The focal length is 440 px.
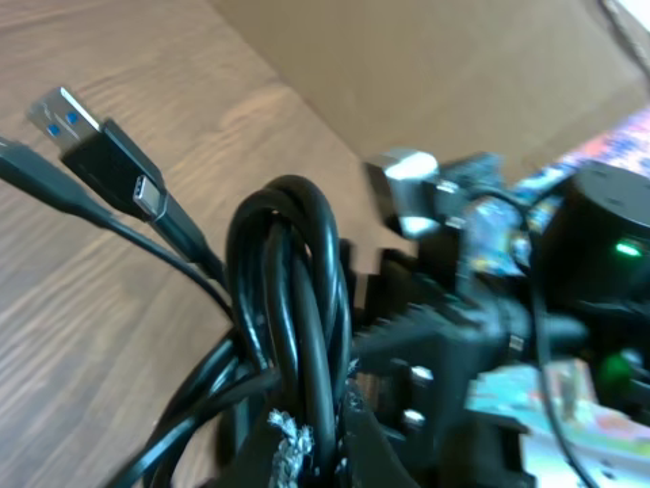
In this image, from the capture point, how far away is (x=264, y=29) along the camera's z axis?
0.748 metres

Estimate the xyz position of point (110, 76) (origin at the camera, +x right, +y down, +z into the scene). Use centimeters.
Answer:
(-24.8, -19.3, 50.6)

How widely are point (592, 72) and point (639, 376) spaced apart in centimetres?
57.9

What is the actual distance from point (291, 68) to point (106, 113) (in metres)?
0.386

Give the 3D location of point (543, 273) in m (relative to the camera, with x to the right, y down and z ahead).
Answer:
(0.122, 0.016, 0.244)

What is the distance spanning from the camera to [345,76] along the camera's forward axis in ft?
2.484

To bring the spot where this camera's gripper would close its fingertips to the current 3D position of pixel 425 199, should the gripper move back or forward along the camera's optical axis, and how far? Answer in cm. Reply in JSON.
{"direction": "forward", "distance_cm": 11.9}

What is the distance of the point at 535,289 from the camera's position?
0.798 feet

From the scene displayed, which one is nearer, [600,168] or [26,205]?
[600,168]

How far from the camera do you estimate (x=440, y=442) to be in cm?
18.6

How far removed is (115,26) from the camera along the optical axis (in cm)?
55.4

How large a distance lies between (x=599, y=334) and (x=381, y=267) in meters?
0.131

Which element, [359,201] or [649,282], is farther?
[359,201]

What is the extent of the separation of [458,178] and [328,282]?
14.4 centimetres

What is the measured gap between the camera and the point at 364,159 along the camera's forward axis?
83.8 cm

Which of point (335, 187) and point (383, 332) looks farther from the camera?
point (335, 187)

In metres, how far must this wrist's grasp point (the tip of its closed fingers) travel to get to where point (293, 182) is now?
0.049

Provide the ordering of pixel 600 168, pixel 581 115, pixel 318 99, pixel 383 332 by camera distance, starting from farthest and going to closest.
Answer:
1. pixel 318 99
2. pixel 581 115
3. pixel 600 168
4. pixel 383 332

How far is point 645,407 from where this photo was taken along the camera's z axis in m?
0.236

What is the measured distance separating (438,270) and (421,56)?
1.892 ft

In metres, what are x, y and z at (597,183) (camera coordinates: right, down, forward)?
(0.140, -0.031, 0.224)

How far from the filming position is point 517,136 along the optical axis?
73.7 centimetres

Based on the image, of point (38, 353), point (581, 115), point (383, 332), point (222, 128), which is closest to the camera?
point (383, 332)

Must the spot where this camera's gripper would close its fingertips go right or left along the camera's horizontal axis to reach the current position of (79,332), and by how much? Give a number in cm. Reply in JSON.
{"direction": "left", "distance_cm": 19.4}

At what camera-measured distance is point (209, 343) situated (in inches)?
16.63

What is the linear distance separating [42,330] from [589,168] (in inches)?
15.03

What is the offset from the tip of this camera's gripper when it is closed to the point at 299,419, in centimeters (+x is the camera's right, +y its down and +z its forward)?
(-0.4, -0.2, -1.7)
